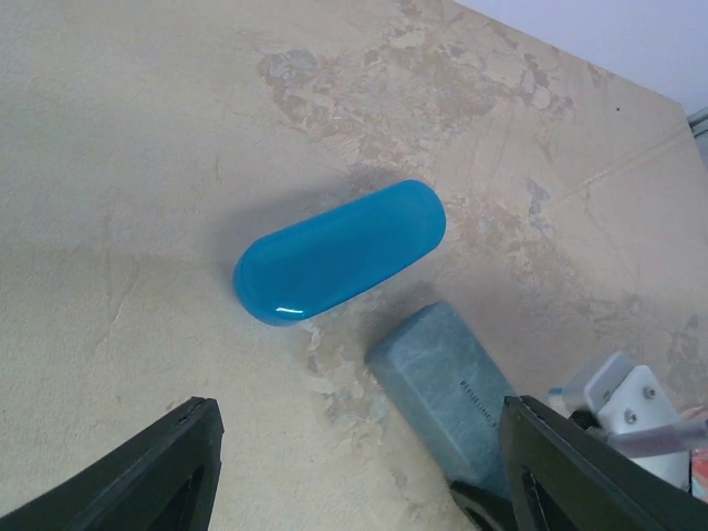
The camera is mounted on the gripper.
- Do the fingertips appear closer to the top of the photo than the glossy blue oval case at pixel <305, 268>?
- No.
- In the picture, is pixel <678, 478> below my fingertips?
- Yes.
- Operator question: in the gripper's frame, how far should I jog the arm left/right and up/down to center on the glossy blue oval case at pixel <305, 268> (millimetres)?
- Go 31 millimetres to the left and 37 millimetres down.
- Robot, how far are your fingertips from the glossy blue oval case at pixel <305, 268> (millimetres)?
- 162 millimetres away.
